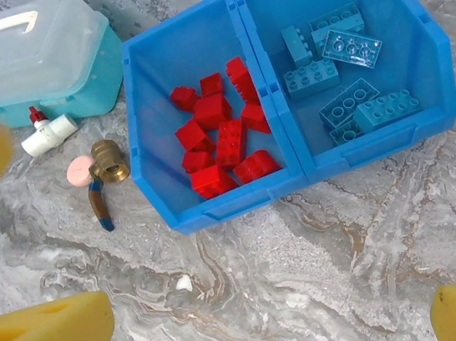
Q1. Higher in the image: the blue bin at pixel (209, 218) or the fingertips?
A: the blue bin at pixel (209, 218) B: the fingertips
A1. A

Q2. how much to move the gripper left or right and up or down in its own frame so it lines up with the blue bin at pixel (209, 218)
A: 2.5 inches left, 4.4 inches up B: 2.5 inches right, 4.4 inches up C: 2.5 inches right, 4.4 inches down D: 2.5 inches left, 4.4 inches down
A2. D

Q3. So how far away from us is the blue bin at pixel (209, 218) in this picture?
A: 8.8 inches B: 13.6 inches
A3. B

